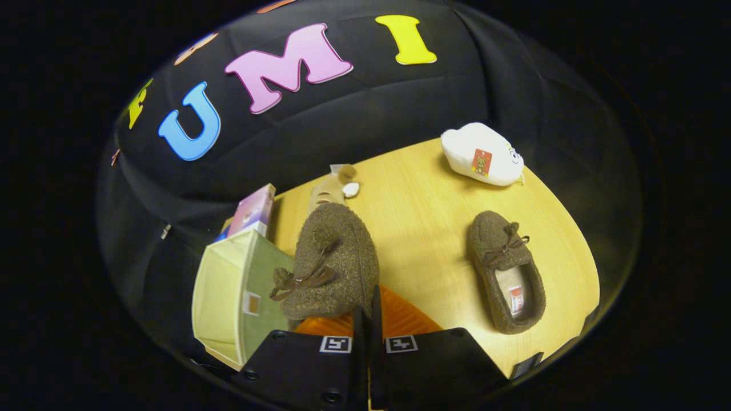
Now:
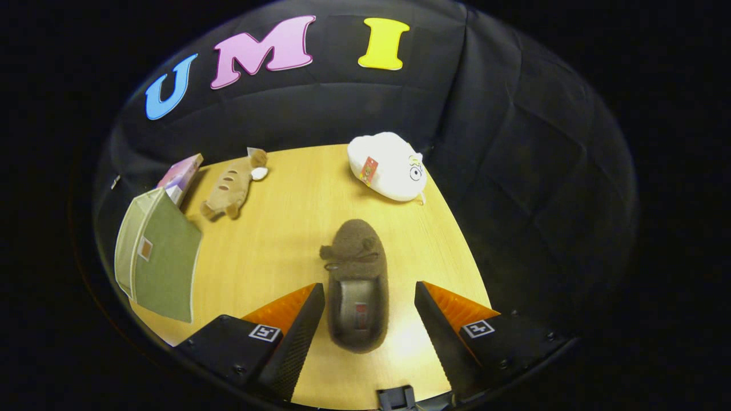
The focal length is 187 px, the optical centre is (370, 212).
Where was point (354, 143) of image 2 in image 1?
[448, 139]
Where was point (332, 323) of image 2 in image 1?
[505, 312]
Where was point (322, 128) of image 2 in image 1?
[390, 132]
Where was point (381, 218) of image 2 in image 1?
[495, 205]
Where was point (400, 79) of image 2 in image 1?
[440, 70]
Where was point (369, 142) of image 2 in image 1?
[461, 136]
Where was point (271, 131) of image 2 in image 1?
[339, 145]
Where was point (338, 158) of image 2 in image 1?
[425, 157]
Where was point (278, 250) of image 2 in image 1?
[412, 259]
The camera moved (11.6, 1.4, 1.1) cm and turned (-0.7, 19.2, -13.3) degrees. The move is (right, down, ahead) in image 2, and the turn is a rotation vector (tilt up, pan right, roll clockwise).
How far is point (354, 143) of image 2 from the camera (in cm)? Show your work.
Same point in image 1: (448, 139)
Lens distortion: too large to triangulate
Estimated depth ~ 38.2 cm
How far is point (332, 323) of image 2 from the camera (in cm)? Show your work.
Same point in image 1: (505, 312)
Lens distortion: too large to triangulate
Estimated depth ~ 18.5 cm
